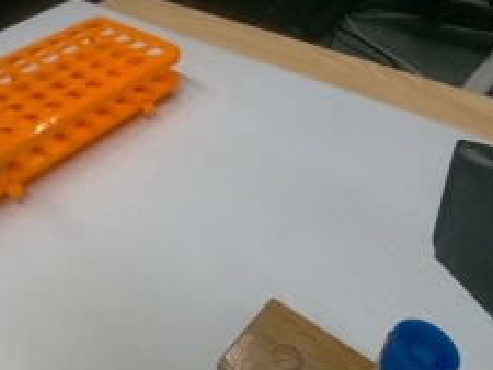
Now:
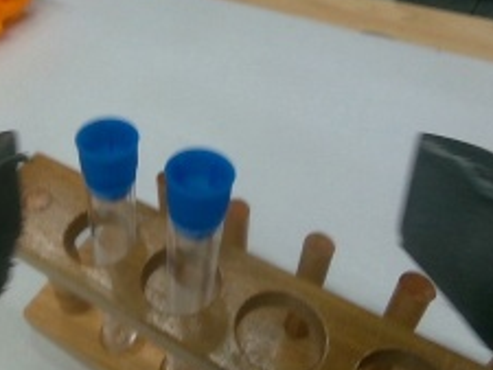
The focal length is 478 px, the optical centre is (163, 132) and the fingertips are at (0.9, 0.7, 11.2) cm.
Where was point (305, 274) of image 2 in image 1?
out of view
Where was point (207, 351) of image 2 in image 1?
out of view
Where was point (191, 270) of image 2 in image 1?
out of view
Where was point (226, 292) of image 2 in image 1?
out of view
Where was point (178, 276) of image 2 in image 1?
out of view
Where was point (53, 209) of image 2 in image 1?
out of view
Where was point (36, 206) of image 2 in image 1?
[286, 367]
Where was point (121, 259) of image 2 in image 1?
out of view
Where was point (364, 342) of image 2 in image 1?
out of view
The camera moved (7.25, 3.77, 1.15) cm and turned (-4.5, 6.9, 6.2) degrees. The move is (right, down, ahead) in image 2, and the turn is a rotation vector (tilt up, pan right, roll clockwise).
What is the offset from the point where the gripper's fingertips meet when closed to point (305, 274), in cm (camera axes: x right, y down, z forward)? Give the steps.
In image 1: out of view, so can't triangulate
Depth: about 15.5 cm
Right of the camera = (x - centre x) * depth / focal length = (305 - 163) * 15.5 / 478 = 4.6 cm
Down from the camera = (y - centre y) * depth / focal length = (274 - 132) * 15.5 / 478 = 4.6 cm
From the fingertips = (right, down, depth) - fingertips = (4.6, 4.6, 15.5) - (0.9, 0.7, 11.2) = (3.7, 3.9, 4.3) cm
Between the fingers? no
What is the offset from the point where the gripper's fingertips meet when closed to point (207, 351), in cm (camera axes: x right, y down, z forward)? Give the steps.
In image 1: out of view, so can't triangulate
Depth: about 12.0 cm
Right of the camera = (x - centre x) * depth / focal length = (207 - 163) * 12.0 / 478 = 1.1 cm
Down from the camera = (y - centre y) * depth / focal length = (351 - 132) * 12.0 / 478 = 5.5 cm
From the fingertips = (right, down, depth) - fingertips = (1.1, 5.5, 12.0) - (0.9, 0.7, 11.2) = (0.2, 4.8, 0.8) cm
Between the fingers? no
